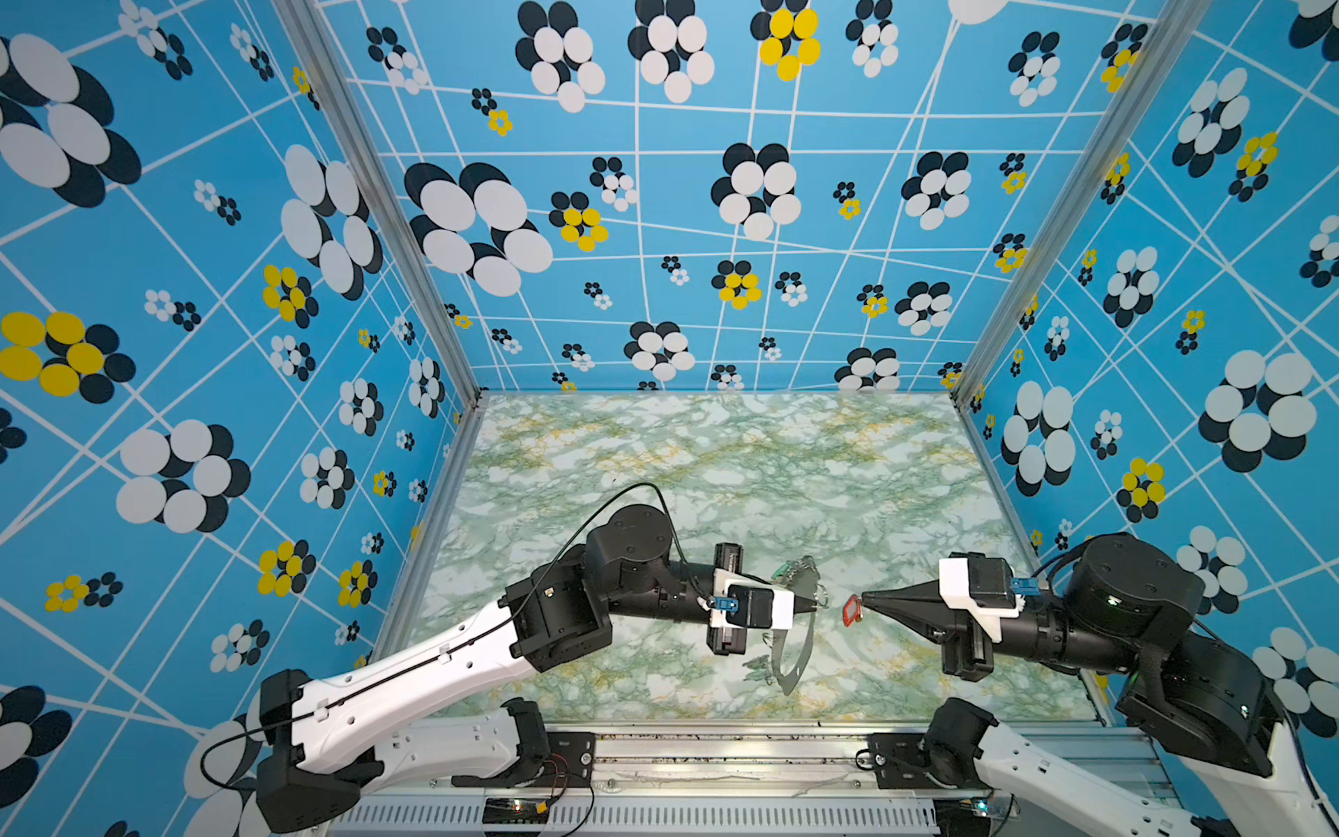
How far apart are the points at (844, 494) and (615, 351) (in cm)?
59.4
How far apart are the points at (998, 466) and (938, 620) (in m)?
0.847
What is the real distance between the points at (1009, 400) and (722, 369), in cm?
61.7
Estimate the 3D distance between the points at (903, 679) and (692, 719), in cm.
34.4
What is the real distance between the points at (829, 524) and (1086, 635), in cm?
58.7
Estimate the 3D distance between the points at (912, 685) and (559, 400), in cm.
91.2
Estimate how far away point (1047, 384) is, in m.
0.981
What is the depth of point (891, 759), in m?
0.747
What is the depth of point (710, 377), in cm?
123.8
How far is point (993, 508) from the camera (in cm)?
102.8
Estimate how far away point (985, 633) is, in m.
0.425
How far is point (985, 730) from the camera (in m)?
0.643
